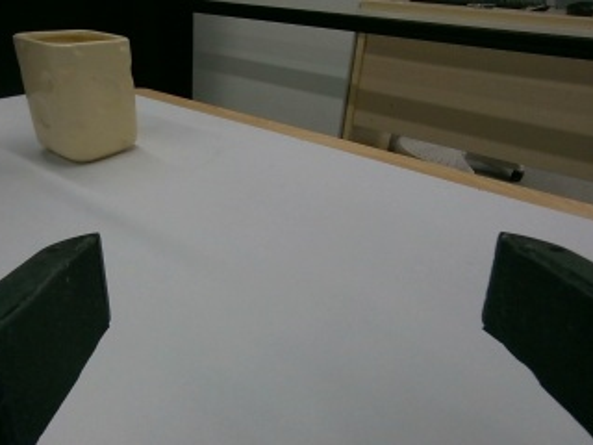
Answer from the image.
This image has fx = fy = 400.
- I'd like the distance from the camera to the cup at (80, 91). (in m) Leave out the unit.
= 0.342
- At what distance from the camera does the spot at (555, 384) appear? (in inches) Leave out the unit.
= 3.2
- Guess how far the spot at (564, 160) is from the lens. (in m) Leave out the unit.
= 1.317
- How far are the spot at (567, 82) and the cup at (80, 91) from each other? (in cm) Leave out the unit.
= 133.4
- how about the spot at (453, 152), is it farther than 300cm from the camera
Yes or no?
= no
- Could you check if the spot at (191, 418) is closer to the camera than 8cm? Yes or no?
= no
